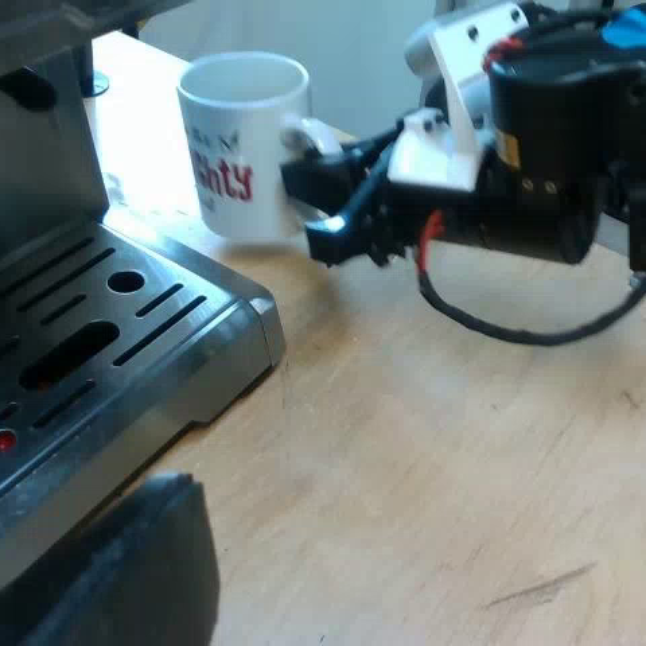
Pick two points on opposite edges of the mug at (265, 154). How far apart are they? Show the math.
Real span ≈ 12.1 cm
Endpoints: (246, 53), (282, 240)
Span in the image = √((282 − 246)² + (240 − 53)²) = 190 px
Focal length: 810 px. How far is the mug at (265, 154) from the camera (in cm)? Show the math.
Depth = focal length × real span ÷ span in the image = 810 × 12.1 ÷ 190 = 51.6 cm
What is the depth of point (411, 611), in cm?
39.5
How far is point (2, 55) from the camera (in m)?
0.26
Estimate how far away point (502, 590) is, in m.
0.41
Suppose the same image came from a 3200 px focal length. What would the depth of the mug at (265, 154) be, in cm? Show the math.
Depth = focal length × real span ÷ span in the image = 3200 × 12.1 ÷ 190 = 203.8 cm
